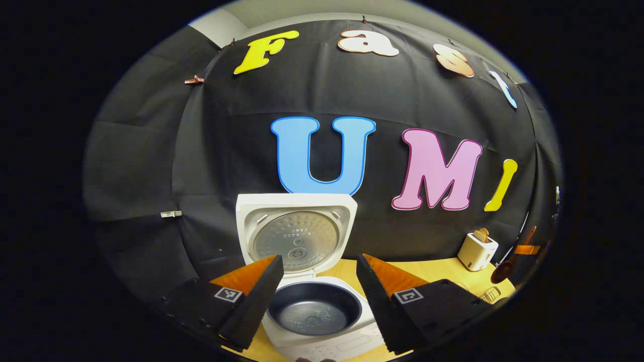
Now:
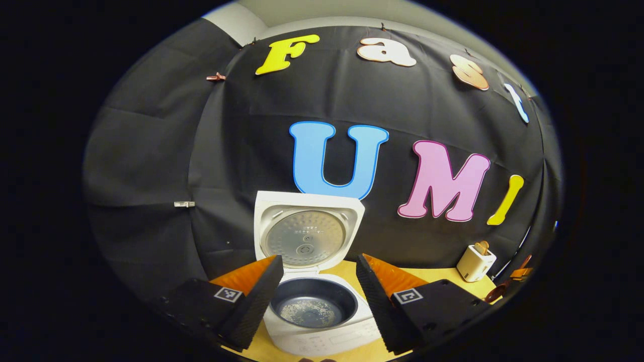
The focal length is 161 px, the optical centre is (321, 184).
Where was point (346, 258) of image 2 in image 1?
[344, 257]
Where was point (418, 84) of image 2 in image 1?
[403, 73]
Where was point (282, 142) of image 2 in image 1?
[264, 141]
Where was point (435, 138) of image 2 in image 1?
[424, 125]
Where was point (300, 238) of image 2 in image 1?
[290, 242]
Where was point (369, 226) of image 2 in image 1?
[363, 222]
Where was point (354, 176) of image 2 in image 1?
[343, 170]
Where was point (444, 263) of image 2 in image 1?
[444, 253]
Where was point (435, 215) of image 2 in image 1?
[431, 205]
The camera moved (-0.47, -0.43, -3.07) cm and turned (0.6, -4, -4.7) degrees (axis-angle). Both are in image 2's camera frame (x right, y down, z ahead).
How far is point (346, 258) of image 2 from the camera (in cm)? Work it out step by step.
In image 1: (344, 257)
Lens distortion: too large to triangulate
Depth ≈ 68.1 cm
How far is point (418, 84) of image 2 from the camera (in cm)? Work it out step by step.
In image 1: (403, 73)
Lens distortion: too large to triangulate
Depth ≈ 38.4 cm
